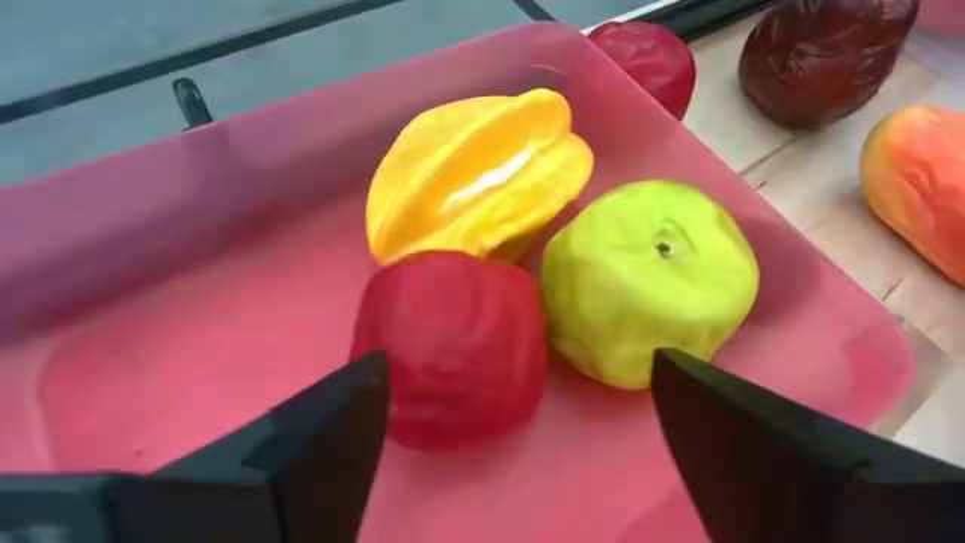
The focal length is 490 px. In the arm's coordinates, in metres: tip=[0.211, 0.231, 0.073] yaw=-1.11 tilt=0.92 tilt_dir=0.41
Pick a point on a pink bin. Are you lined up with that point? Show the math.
Pink bin: pixel (181, 347)
Going straight down, the gripper lands at: (515, 403)
Offset right in the picture ~ -0.122 m
Offset up in the picture ~ 0.034 m
Picture right, in the arm's axes = (cos(yaw), sin(yaw)) = (cos(-1.11), sin(-1.11)) = (0.445, -0.896)
Picture up, in the arm's axes = (-sin(yaw), cos(yaw)) = (0.896, 0.445)
Move = offset right * picture right + offset up * picture up = -0.122 * (0.445, -0.896) + 0.034 * (0.896, 0.445) = (-0.024, 0.124) m
Target = tip + move = (0.211, 0.231) + (-0.024, 0.124) = (0.187, 0.355) m
Distance to move = sqrt((-0.024)**2 + 0.124**2) = 0.126 m
Lined up (within 0.02 m)? 0.126 >= 0.02, so no
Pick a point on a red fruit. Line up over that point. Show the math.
Red fruit: pixel (450, 347)
Going straight down, the gripper lands at: (515, 403)
Offset right in the picture ~ -0.018 m
Offset up in the picture ~ 0.010 m
Picture right, in the arm's axes = (cos(yaw), sin(yaw)) = (cos(-1.11), sin(-1.11)) = (0.445, -0.896)
Picture up, in the arm's axes = (-sin(yaw), cos(yaw)) = (0.896, 0.445)
Move = offset right * picture right + offset up * picture up = -0.018 * (0.445, -0.896) + 0.010 * (0.896, 0.445) = (0.001, 0.021) m
Target = tip + move = (0.211, 0.231) + (0.001, 0.021) = (0.212, 0.252) m
Distance to move = sqrt(0.001**2 + 0.021**2) = 0.021 m
Lined up already (within 0.02 m)? 0.021 >= 0.02, so no
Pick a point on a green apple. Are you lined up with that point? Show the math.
Green apple: pixel (652, 279)
Going straight down, the gripper lands at: (515, 403)
Offset right in the picture ~ 0.041 m
Offset up in the picture ~ 0.035 m
Picture right, in the arm's axes = (cos(yaw), sin(yaw)) = (cos(-1.11), sin(-1.11)) = (0.445, -0.896)
Picture up, in the arm's axes = (-sin(yaw), cos(yaw)) = (0.896, 0.445)
Move = offset right * picture right + offset up * picture up = 0.041 * (0.445, -0.896) + 0.035 * (0.896, 0.445) = (0.050, -0.021) m
Target = tip + move = (0.211, 0.231) + (0.050, -0.021) = (0.261, 0.210) m
Distance to move = sqrt(0.050**2 + (-0.021)**2) = 0.054 m
Lined up (within 0.02 m)? 0.054 >= 0.02, so no
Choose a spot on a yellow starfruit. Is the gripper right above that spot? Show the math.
Yellow starfruit: pixel (474, 166)
Going straight down, the gripper lands at: (515, 403)
Offset right in the picture ~ -0.013 m
Offset up in the picture ~ 0.087 m
Picture right, in the arm's axes = (cos(yaw), sin(yaw)) = (cos(-1.11), sin(-1.11)) = (0.445, -0.896)
Picture up, in the arm's axes = (-sin(yaw), cos(yaw)) = (0.896, 0.445)
Move = offset right * picture right + offset up * picture up = -0.013 * (0.445, -0.896) + 0.087 * (0.896, 0.445) = (0.072, 0.050) m
Target = tip + move = (0.211, 0.231) + (0.072, 0.050) = (0.283, 0.281) m
Distance to move = sqrt(0.072**2 + 0.050**2) = 0.088 m
Lined up (within 0.02 m)? 0.088 >= 0.02, so no
